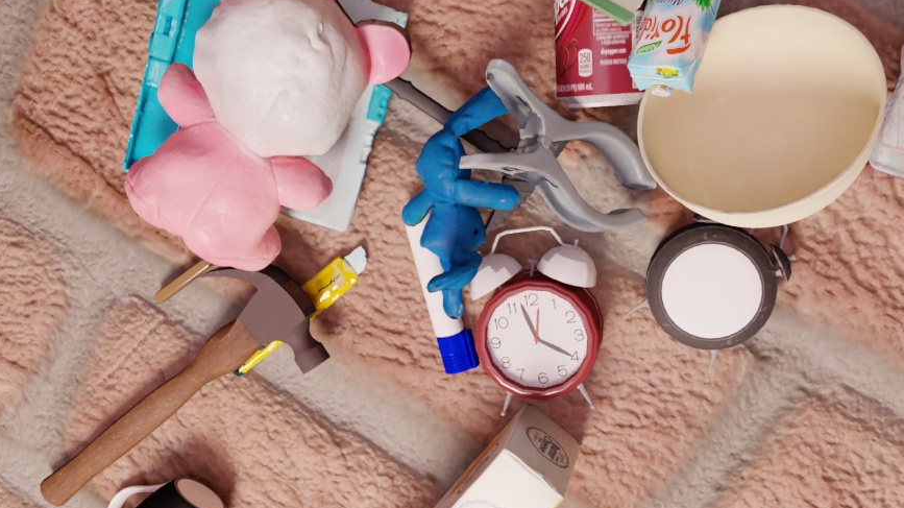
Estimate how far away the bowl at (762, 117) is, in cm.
62.8
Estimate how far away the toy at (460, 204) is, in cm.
66.2
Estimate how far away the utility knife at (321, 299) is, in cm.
77.9
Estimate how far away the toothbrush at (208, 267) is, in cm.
77.9
